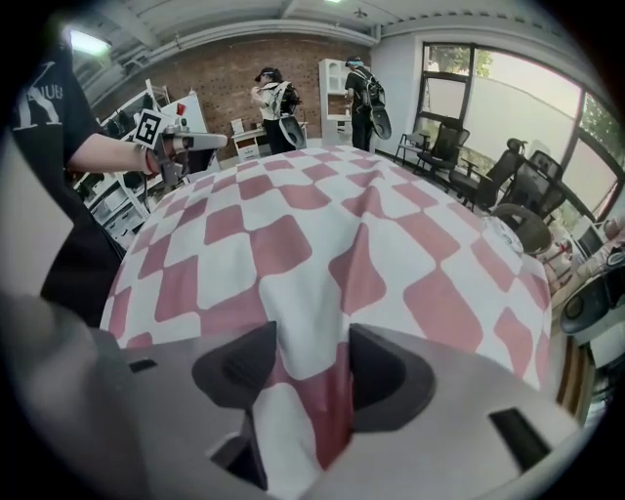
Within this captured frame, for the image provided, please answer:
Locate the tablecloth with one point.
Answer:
(308, 392)

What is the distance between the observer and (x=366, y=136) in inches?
73.61

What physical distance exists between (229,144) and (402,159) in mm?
3371

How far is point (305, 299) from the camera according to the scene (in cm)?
13.7

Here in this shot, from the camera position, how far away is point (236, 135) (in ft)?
6.20

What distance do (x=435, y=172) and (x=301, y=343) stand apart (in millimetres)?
2916

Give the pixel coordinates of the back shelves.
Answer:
(334, 86)

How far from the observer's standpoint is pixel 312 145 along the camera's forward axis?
286.4 cm

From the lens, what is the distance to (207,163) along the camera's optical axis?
26.2 cm

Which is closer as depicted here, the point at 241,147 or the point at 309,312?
the point at 309,312

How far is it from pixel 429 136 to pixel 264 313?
9.900 ft

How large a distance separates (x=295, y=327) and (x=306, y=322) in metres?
0.01

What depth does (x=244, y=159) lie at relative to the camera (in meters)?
2.00

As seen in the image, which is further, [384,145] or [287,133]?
[384,145]

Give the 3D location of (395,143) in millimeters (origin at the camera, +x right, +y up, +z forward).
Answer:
(1783, 2377, 2558)

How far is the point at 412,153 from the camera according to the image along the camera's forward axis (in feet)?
7.52

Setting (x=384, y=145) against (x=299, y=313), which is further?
(x=384, y=145)

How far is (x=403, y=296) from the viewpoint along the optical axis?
131 mm

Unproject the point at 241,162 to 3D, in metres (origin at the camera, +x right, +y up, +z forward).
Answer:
(-1.180, 1.430, 2.020)
